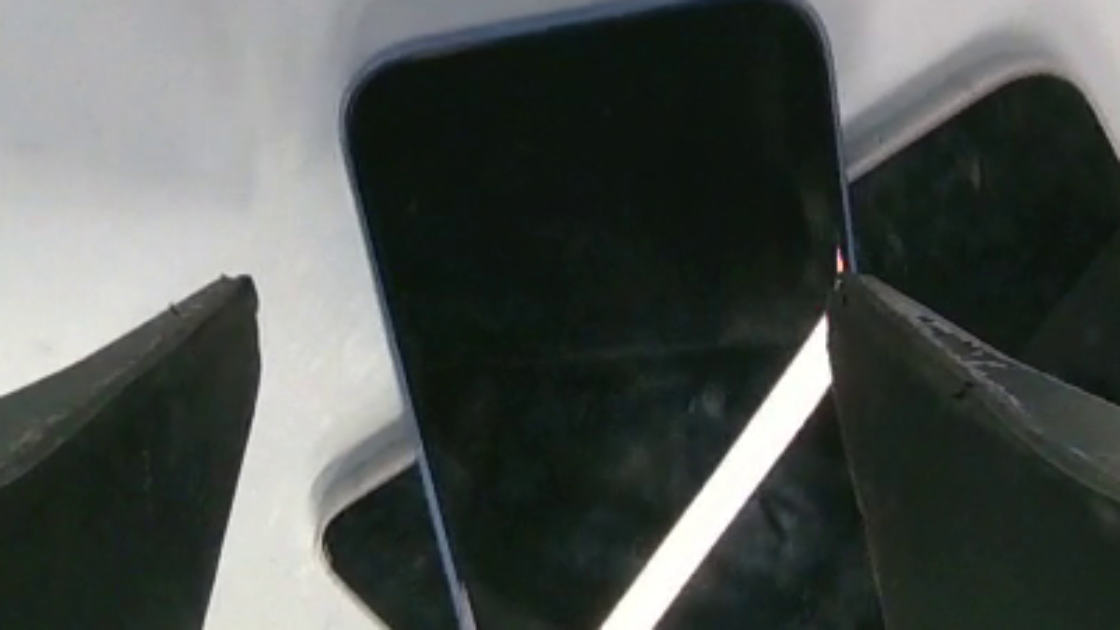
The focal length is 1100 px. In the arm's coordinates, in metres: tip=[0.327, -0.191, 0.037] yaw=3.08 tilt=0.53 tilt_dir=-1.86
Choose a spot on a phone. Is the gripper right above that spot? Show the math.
Phone: at (606, 219)
Spot straight below the gripper: (530, 264)
Gap right in the picture ≈ 0.012 m
Gap up in the picture ≈ 0.007 m
Picture right, in the arm's axes = (cos(yaw), sin(yaw)) = (cos(3.08), sin(3.08)) = (-0.998, 0.062)
Picture up, in the arm's axes = (-sin(yaw), cos(yaw)) = (-0.062, -0.998)
Move = gap right · picture right + gap up · picture up = 0.012 · (-0.998, 0.062) + 0.007 · (-0.062, -0.998) = (-0.012, -0.006) m
New position = tip + move = (0.327, -0.191) + (-0.012, -0.006) = (0.315, -0.197) m
Length of the move = √((-0.012)² + (-0.006)²) = 0.013 m
Lined up (within 0.02 m)? 0.013 < 0.02, so yes
